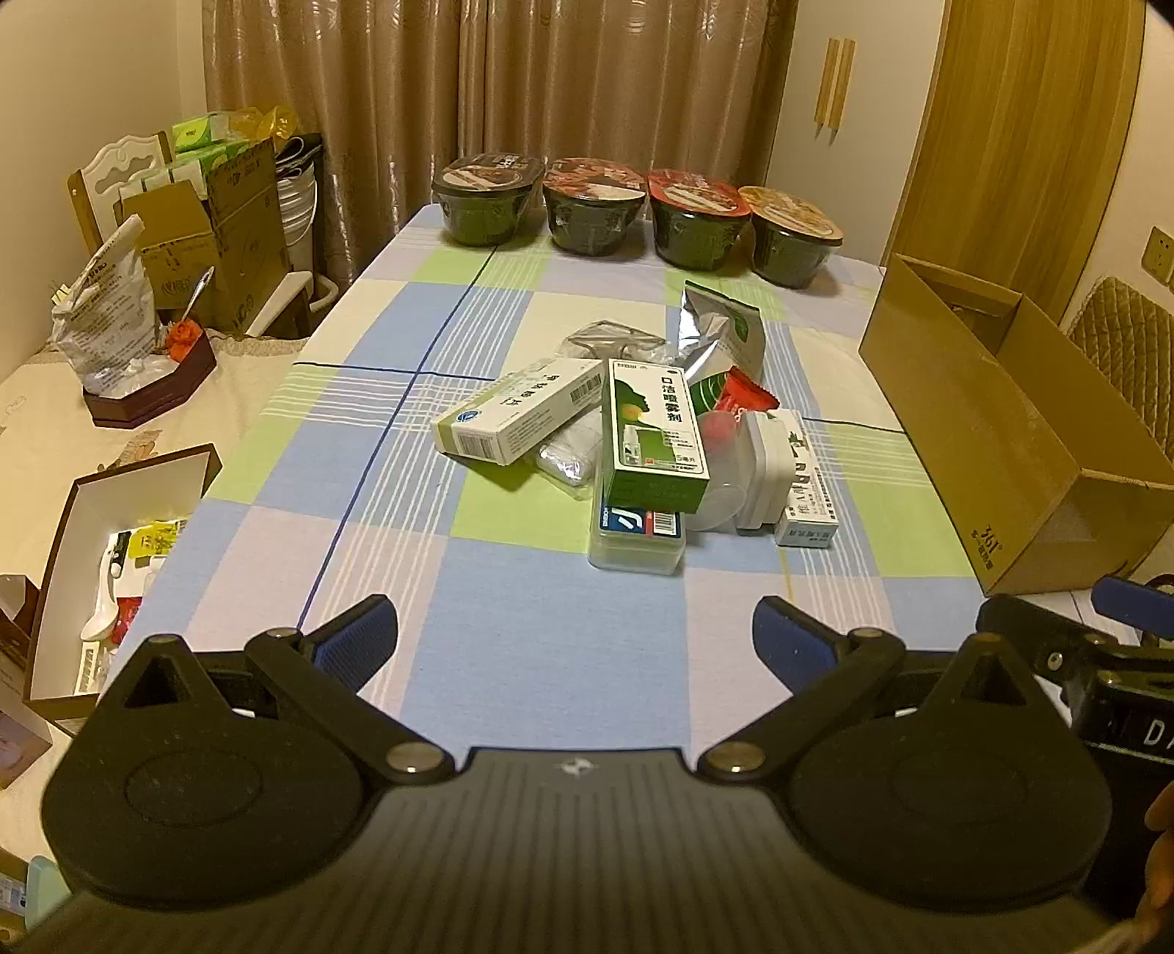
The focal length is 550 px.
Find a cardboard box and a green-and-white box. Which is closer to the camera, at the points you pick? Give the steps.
Cardboard box: pixel (1033, 465), depth ≈ 27.9 cm
Green-and-white box: pixel (532, 402), depth ≈ 37.3 cm
Compare the depths: 27.9 < 37.3
Closer: cardboard box
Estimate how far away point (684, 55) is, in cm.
120.2
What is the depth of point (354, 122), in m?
1.34
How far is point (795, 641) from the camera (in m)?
0.11
